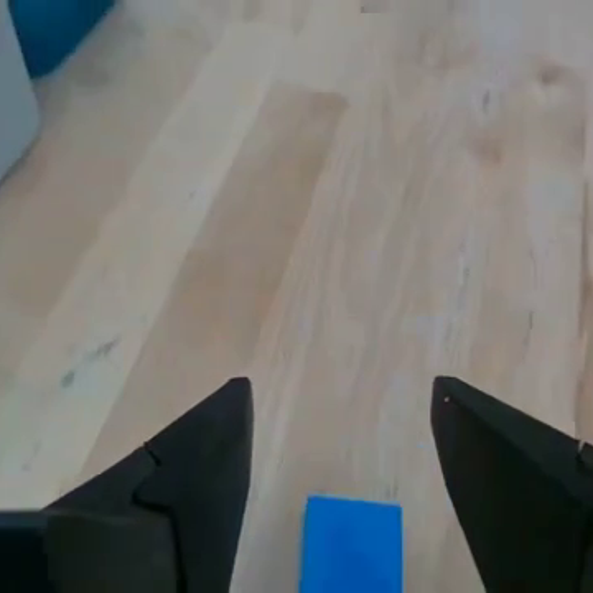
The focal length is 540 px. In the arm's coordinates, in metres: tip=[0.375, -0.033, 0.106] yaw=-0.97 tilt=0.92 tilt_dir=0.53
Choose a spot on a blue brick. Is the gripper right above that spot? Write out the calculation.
Blue brick: at (351, 539)
Where the gripper would land: (292, 507)
Offset right in the image ~ 0.016 m
Offset up in the image ~ -0.016 m
Image right, in the arm's axes = (cos(yaw), sin(yaw)) = (cos(-0.97), sin(-0.97)) = (0.565, -0.825)
Image up, in the arm's axes = (-sin(yaw), cos(yaw)) = (0.825, 0.565)
Move = offset right * image right + offset up * image up = 0.016 * (0.565, -0.825) + (-0.016) * (0.825, 0.565) = (-0.004, -0.022) m
Target = tip + move = (0.375, -0.033) + (-0.004, -0.022) = (0.371, -0.055) m
Length of the move = sqrt((-0.004)**2 + (-0.022)**2) = 0.022 m
Lined up (within 0.02 m)? 0.022 >= 0.02, so no
